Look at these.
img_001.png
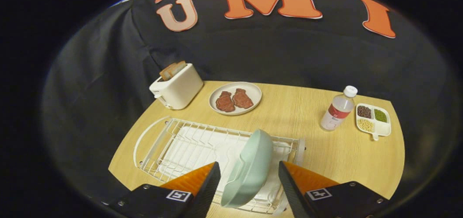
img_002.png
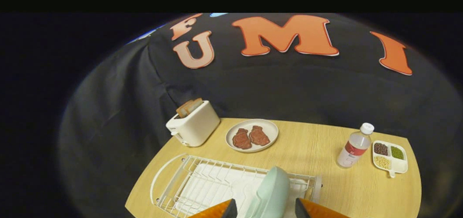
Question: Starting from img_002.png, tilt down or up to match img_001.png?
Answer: down

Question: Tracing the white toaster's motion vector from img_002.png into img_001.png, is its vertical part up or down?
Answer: up

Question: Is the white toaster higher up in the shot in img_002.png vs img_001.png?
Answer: no

